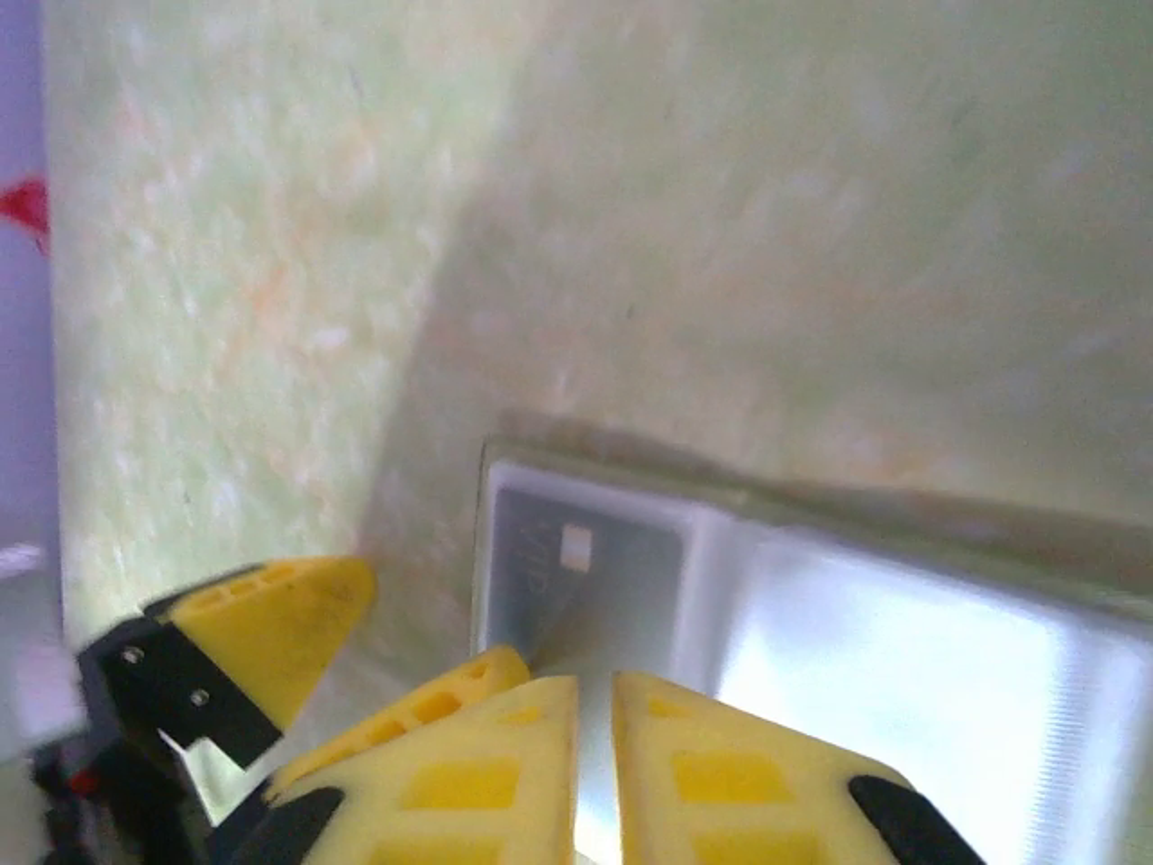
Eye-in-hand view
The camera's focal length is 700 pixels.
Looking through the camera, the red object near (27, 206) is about 482 mm away.
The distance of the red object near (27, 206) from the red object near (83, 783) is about 482 mm.
